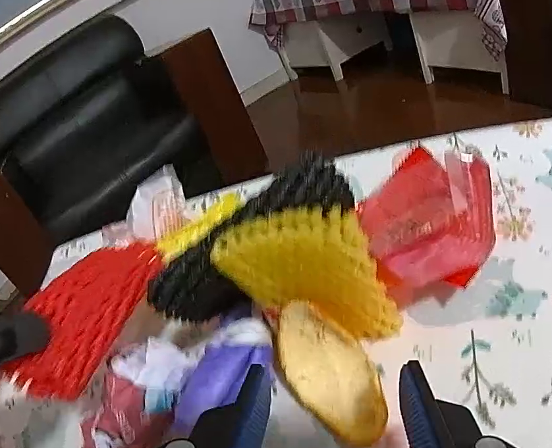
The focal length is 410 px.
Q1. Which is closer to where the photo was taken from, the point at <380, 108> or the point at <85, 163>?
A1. the point at <85, 163>

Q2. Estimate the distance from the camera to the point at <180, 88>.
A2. around 113.4cm

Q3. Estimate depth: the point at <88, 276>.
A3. around 18.4cm

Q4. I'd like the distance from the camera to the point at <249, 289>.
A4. around 15.4cm

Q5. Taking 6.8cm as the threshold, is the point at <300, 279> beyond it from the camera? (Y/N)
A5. Y

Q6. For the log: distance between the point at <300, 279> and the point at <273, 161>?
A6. around 134.4cm

